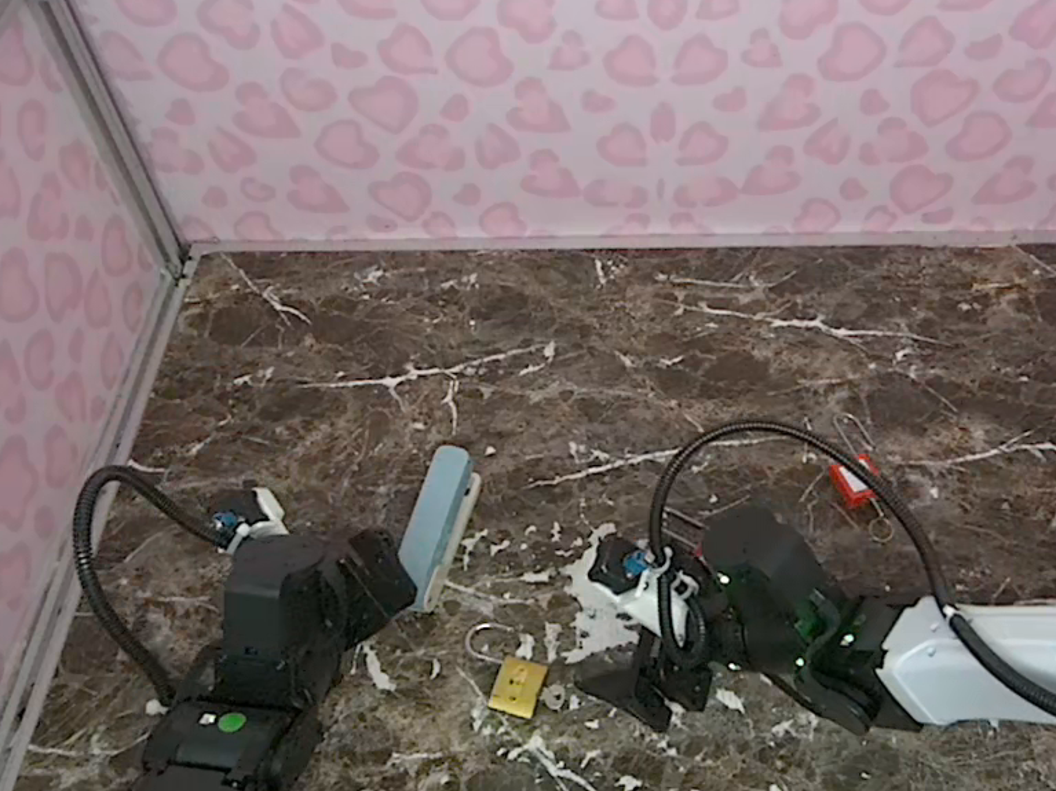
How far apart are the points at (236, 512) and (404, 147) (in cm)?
53.6
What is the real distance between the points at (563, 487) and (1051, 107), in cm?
67.0
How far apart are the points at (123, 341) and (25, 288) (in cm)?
19.5
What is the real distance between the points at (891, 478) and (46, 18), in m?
0.94
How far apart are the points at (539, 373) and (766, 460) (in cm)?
25.8
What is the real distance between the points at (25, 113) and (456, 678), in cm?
67.4
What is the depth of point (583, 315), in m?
1.17
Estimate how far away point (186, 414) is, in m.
1.08
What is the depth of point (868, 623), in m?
0.68
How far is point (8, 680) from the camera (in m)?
0.95
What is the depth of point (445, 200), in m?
1.22
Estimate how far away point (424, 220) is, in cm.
124.9
